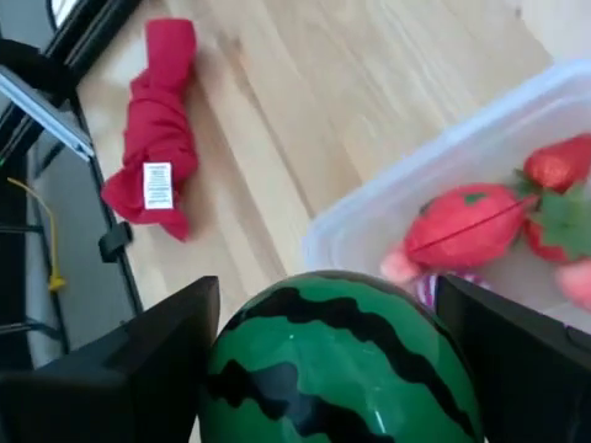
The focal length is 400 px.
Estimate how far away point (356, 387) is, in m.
0.066
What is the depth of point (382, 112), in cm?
29.8
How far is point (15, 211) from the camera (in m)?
2.150
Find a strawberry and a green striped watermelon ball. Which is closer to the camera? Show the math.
Strawberry: pixel (560, 160), depth ≈ 20.9 cm
Green striped watermelon ball: pixel (342, 357), depth ≈ 6.9 cm
Comparison: 6.9 < 20.9
Closer to the camera: green striped watermelon ball
